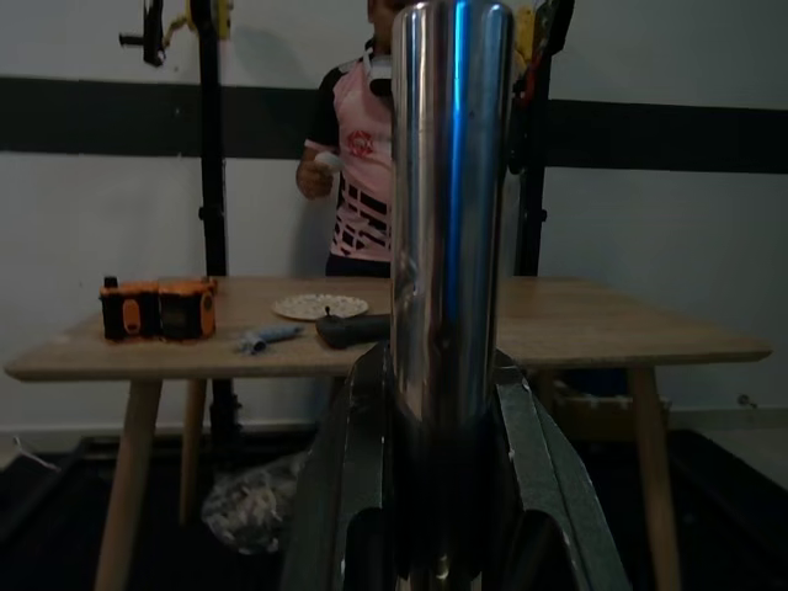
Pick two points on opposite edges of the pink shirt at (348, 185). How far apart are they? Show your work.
Actual size: about 44.3 cm
Endpoints: (348, 64), (348, 256)
Size in the image = 256 - 64 = 192 px
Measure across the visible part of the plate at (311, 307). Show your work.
Actual size: about 16.4 cm
Endpoints: (272, 307), (367, 307)
Size in the image = 367 - 272 = 95 px
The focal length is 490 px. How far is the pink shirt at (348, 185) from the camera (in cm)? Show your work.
Depth = focal length * actual size / size in the image = 490 * 44.3 / 192 = 113.1 cm
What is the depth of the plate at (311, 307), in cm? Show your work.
Depth = focal length * actual size / size in the image = 490 * 16.4 / 95 = 84.6 cm
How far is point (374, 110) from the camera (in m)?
1.098
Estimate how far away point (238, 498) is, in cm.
117.2
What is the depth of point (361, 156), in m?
1.119
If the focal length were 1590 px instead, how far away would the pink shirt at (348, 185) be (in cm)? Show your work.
Depth = focal length * actual size / size in the image = 1590 * 44.3 / 192 = 366.9 cm
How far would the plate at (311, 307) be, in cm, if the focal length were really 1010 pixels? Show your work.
Depth = focal length * actual size / size in the image = 1010 * 16.4 / 95 = 174.4 cm
